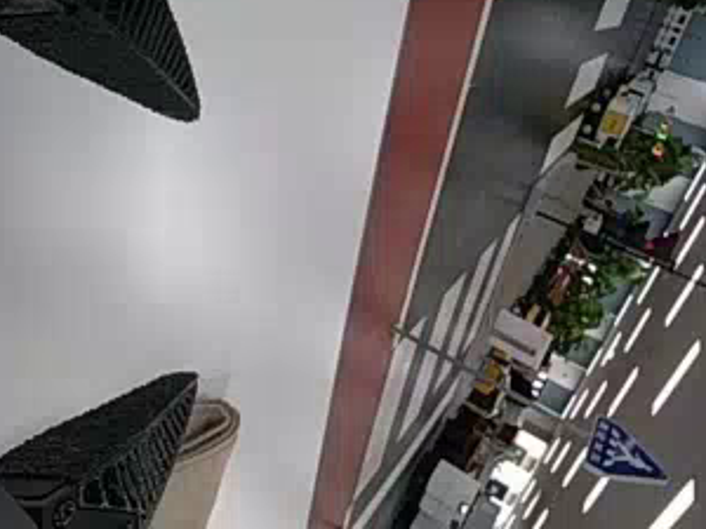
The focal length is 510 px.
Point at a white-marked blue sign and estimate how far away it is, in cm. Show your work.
Pixel: (608, 450)
Endpoints: (589, 442), (661, 466)
Span in pixels = √((661 - 589)² + (466 - 442)²) = 76 px
Actual span ≈ 47.8 cm
Distance = focal length × actual span / span in pixels = 510 × 47.8 / 76 = 320.8 cm
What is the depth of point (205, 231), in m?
0.37
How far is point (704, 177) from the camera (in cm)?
1013.5
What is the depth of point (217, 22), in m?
0.30
